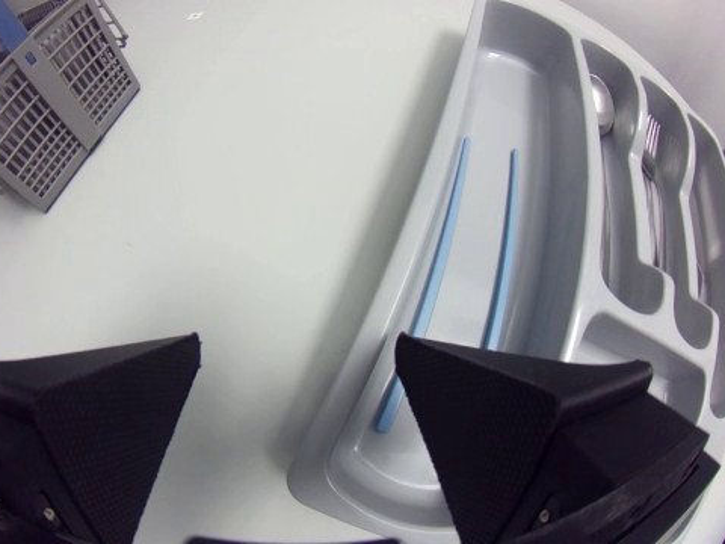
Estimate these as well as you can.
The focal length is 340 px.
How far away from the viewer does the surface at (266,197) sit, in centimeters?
18.9 cm
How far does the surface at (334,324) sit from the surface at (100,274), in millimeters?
149 mm
